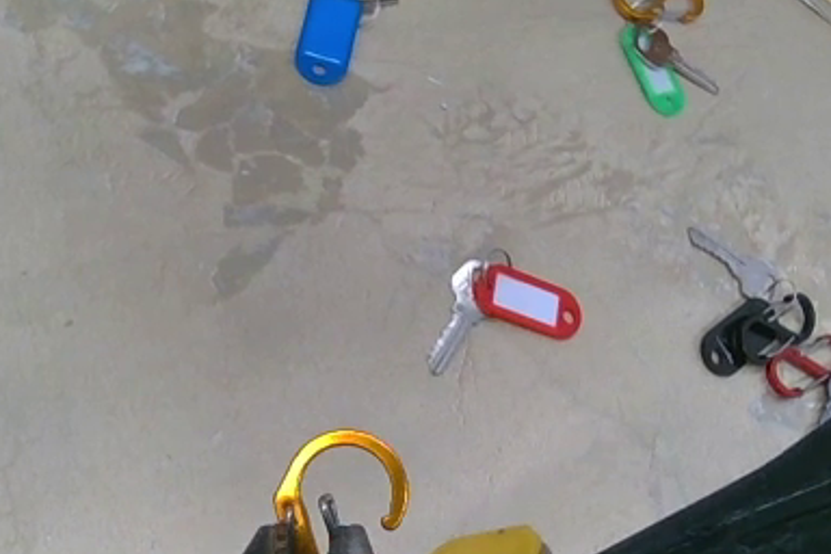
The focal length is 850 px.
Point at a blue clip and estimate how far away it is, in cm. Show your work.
Location: (323, 50)
Edge pixels: (303, 27), (356, 40)
Size in pixels = sqrt((356 - 303)**2 + (40 - 27)**2) = 55 px
Real size ~ 2.2 cm
Depth = focal length * real size / size in pixels = 850 * 2.2 / 55 = 34.0 cm
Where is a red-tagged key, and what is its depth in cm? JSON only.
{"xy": [516, 297], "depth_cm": 34.0}
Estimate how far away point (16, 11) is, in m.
0.309
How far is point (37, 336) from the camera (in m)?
0.282
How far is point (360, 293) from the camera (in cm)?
32.4
